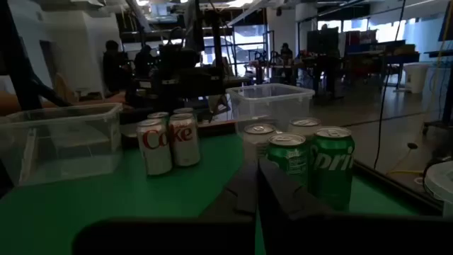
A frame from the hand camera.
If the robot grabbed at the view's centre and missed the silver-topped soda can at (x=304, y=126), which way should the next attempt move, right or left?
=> Right
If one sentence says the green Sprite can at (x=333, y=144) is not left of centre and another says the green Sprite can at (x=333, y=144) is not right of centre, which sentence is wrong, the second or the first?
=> The second
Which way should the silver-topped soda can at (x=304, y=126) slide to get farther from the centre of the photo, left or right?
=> Right
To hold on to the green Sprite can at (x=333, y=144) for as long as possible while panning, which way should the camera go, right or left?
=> Right
